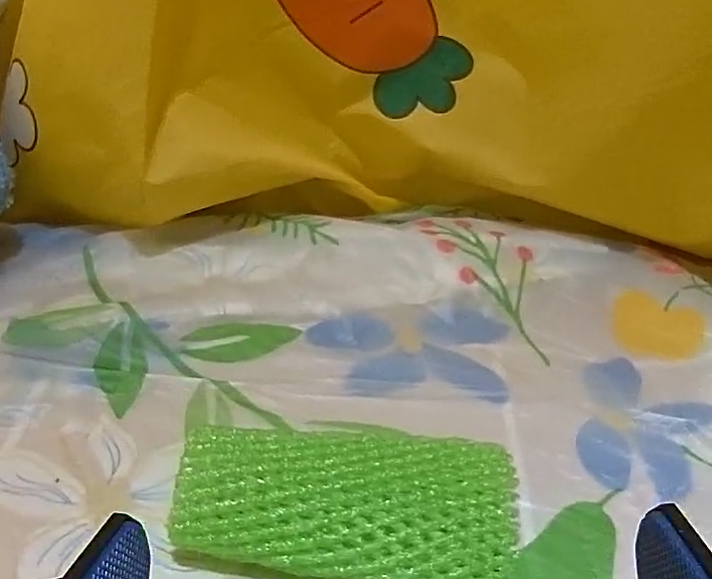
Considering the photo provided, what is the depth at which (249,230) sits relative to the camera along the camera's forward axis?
1.180ft

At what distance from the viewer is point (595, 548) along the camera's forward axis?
0.697ft

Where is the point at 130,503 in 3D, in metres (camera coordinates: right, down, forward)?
(-0.086, 0.078, 0.206)

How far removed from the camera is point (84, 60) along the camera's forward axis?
0.273 meters

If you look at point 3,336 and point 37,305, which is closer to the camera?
point 3,336

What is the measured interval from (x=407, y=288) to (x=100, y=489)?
0.201 m

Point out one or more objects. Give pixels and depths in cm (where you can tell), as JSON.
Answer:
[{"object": "green foam net sleeve", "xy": [347, 509]}, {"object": "yellow carrot-print curtain", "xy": [501, 17], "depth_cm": 33.7}]

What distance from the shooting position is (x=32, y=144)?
1.014ft

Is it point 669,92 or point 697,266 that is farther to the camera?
point 697,266

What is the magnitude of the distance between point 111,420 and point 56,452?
0.029 meters

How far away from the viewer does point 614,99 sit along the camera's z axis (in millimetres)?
326

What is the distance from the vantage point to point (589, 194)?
37.4cm

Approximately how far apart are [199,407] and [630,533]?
19.3 centimetres

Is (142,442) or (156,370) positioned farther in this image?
(156,370)

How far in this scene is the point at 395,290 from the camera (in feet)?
1.120

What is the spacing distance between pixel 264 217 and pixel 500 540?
0.246 meters

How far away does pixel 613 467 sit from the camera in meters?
0.254

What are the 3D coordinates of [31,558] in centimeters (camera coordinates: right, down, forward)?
(-11.7, 9.1, 17.7)
